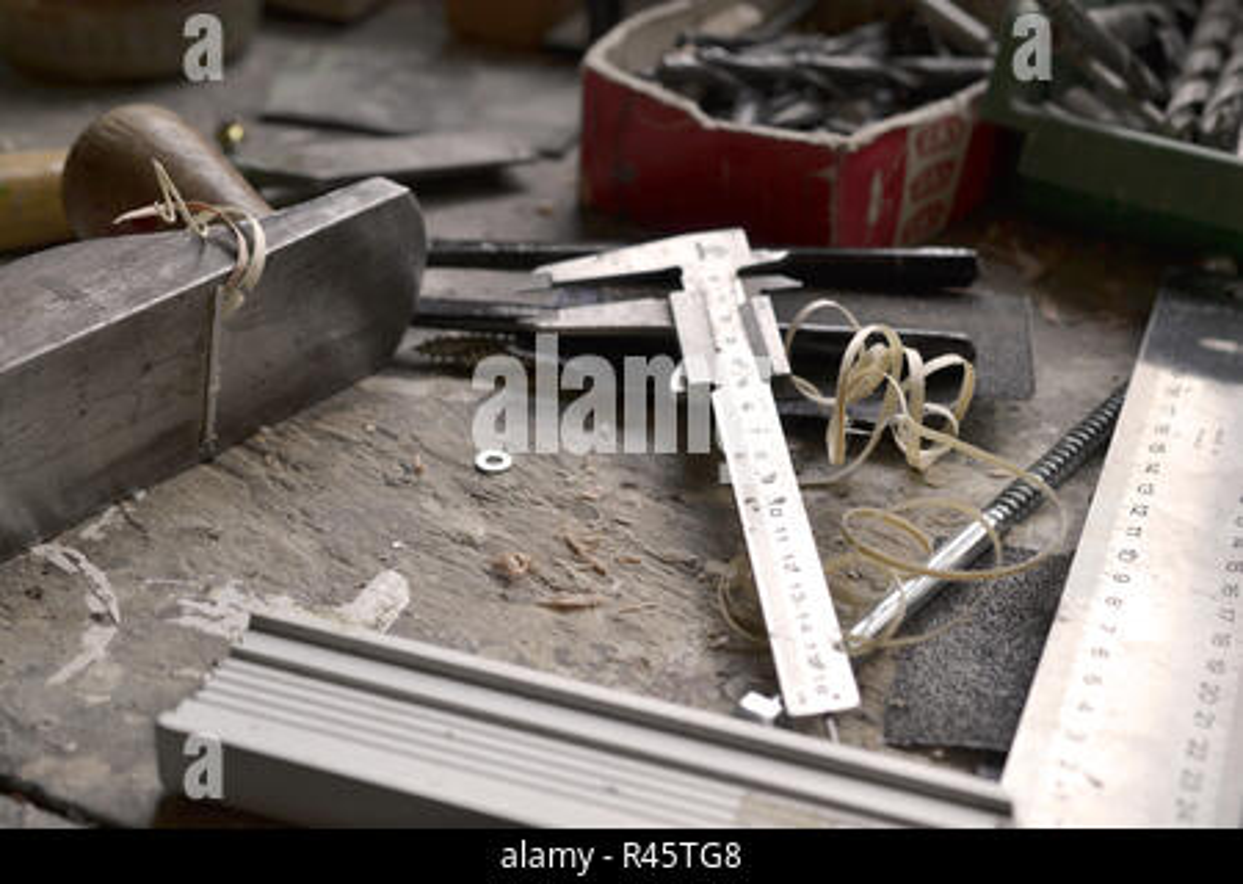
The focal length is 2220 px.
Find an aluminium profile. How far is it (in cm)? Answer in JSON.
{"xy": [515, 750], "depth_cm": 62.5}
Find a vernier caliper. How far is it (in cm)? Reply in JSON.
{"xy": [747, 446], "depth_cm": 73.7}
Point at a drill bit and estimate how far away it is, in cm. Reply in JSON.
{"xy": [995, 517], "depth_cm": 73.4}
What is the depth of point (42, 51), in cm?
104.1
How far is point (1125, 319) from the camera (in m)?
0.875
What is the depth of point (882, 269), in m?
0.837
